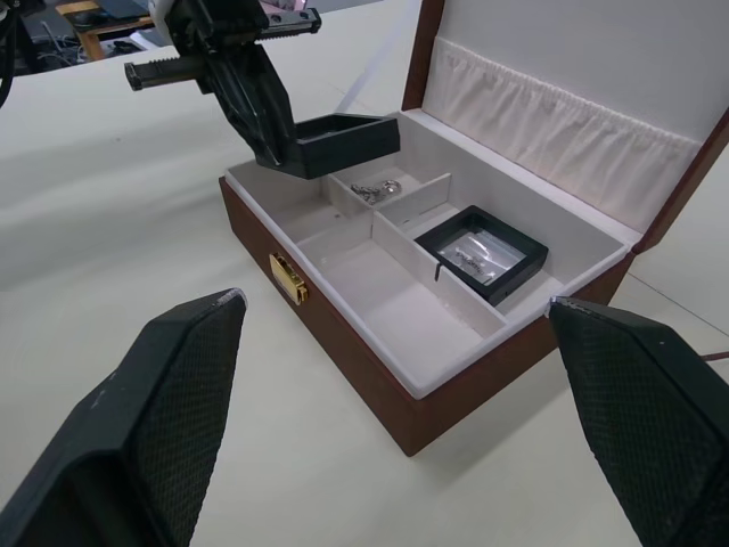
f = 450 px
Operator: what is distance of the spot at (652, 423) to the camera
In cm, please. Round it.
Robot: 7 centimetres
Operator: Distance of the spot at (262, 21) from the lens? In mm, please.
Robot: 243 millimetres
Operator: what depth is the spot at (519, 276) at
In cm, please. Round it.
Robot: 29 centimetres
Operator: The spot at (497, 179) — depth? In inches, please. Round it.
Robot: 13 inches
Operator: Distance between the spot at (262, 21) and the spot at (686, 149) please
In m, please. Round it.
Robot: 0.25 metres
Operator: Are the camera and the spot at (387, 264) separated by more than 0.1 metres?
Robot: yes
